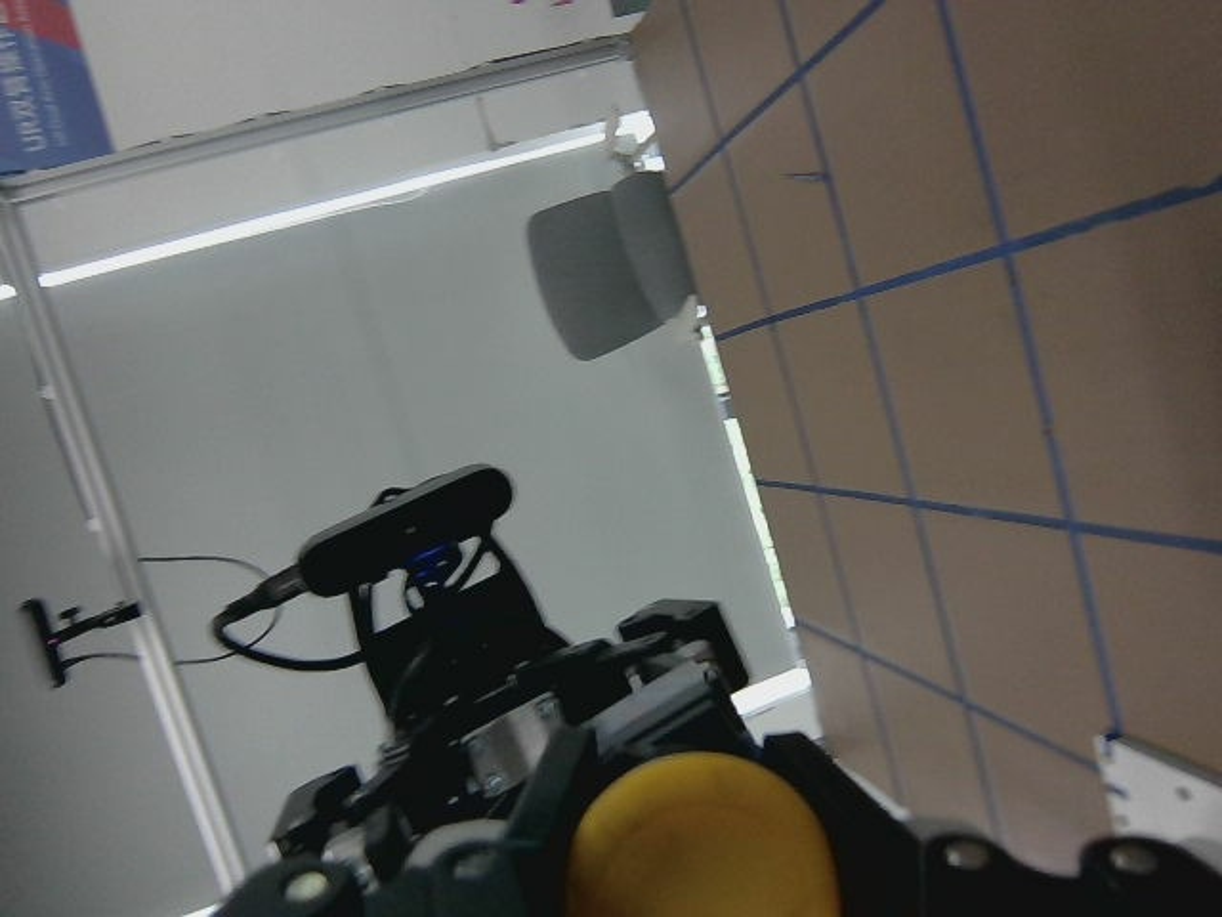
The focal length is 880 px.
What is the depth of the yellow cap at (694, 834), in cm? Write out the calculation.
Physical span ≈ 3.5 cm
Opposite edges: (575, 834), (823, 834)
Span in the image = 823 - 575 = 248 px
Depth = focal length × physical span / span in the image = 880 × 3.5 / 248 = 12.4 cm
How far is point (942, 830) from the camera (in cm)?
11.5
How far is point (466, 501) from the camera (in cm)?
34.9
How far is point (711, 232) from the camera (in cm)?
129.4
